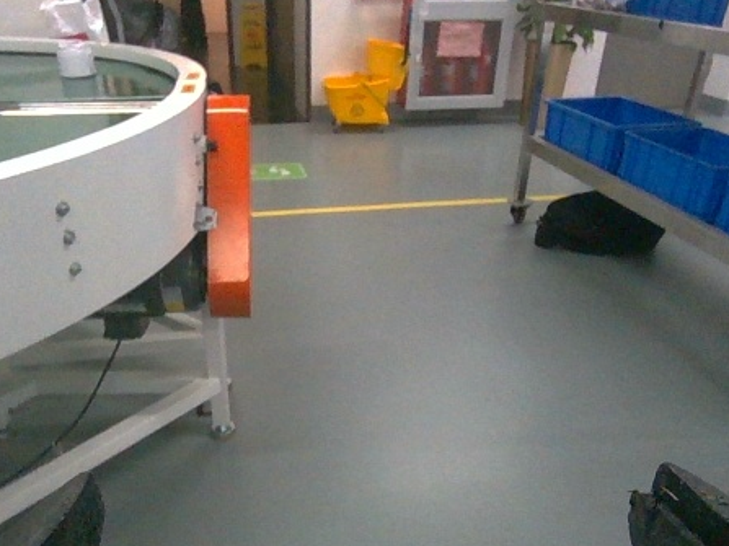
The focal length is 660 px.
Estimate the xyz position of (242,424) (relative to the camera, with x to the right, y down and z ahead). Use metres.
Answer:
(-0.317, 0.395, 1.667)

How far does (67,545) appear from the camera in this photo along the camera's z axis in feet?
0.274

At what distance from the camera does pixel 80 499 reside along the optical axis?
0.087m

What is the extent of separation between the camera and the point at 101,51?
1.828 m

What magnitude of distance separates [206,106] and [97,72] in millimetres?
580

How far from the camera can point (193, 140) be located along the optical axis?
119.0 centimetres

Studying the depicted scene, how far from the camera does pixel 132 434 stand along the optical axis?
1.372 meters

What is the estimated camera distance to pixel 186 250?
125.9 cm

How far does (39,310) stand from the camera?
2.857 ft

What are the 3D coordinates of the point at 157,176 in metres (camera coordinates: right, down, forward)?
(-0.334, -0.154, 1.060)

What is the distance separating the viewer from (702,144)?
2404mm

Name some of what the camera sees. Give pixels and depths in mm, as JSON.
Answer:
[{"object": "shelf", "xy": [672, 224], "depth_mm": 2065}]

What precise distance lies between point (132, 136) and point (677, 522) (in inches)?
39.60
